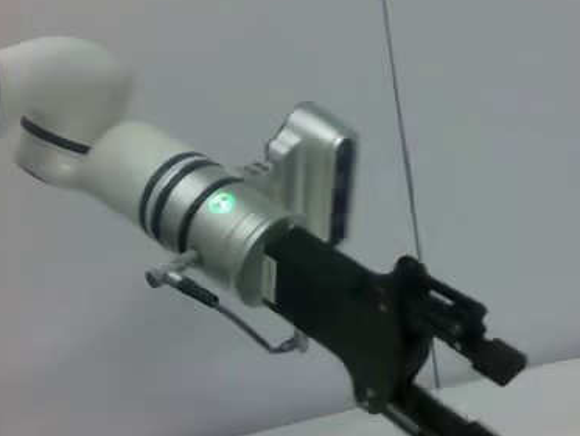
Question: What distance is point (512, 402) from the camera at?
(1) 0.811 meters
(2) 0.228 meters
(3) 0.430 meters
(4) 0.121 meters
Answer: 1

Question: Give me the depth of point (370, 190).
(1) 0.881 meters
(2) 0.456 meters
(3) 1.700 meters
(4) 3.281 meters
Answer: 1

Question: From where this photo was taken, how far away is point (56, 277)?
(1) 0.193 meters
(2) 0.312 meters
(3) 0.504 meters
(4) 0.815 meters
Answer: 4

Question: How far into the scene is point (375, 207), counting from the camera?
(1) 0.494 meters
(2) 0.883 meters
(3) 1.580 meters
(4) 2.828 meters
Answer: 2

